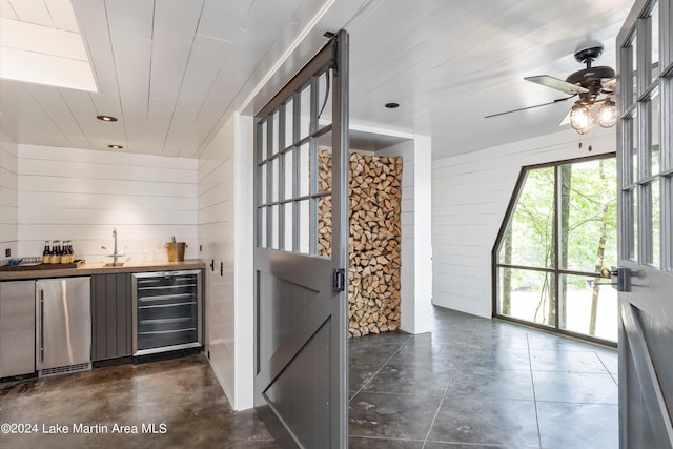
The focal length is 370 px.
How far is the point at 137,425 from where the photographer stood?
2451 mm

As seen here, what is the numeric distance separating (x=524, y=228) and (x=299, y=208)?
3876mm

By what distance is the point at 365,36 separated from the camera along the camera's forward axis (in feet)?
6.68

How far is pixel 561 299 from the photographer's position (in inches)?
172

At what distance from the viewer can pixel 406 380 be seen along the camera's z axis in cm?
308

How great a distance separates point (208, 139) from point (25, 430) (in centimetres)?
257

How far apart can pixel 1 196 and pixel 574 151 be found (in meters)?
5.81

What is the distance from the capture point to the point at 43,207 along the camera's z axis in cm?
388

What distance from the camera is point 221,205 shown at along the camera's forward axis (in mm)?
3092

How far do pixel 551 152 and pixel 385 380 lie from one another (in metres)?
3.29

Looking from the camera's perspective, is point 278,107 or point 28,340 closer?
point 278,107

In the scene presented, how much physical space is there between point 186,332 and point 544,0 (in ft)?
13.1

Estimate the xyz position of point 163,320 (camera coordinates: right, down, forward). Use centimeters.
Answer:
(-177, 98, 376)

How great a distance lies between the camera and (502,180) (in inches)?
192

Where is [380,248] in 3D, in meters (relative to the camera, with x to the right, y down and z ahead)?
(0.52, 0.29, 4.41)

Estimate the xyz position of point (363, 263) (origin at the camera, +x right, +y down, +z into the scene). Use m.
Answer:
(0.31, 0.45, 4.28)

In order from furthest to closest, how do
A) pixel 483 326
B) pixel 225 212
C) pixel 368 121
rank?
1. pixel 483 326
2. pixel 368 121
3. pixel 225 212

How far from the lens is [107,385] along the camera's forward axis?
10.1 feet

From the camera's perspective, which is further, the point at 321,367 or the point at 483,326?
the point at 483,326

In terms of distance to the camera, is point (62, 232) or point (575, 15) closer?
point (575, 15)

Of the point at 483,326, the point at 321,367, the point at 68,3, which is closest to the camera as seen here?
the point at 321,367

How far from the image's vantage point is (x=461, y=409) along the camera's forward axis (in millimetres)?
2596

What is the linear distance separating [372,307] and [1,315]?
11.6ft
